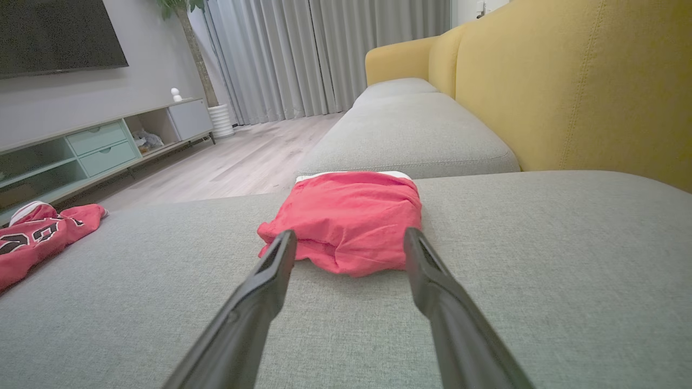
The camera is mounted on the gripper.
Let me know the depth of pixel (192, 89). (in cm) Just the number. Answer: 307.4
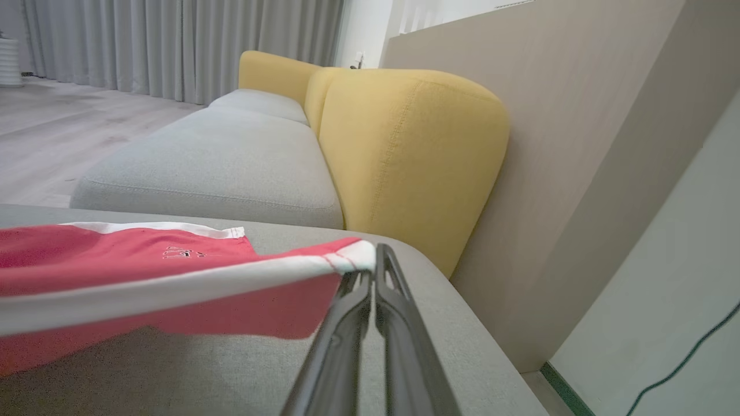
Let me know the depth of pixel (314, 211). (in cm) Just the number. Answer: 67.8
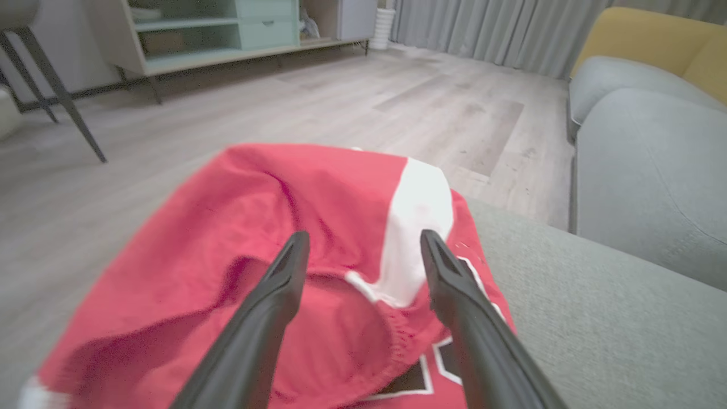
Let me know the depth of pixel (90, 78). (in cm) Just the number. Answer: 133.5
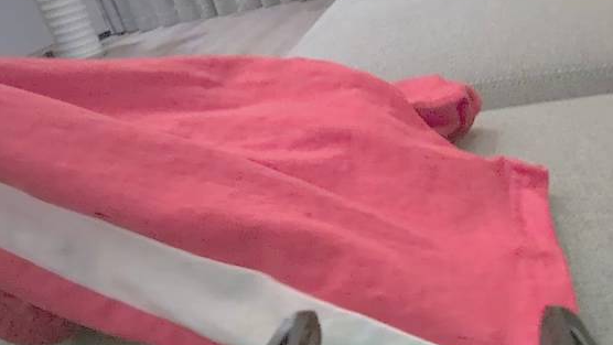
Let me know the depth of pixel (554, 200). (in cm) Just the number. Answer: 25.0
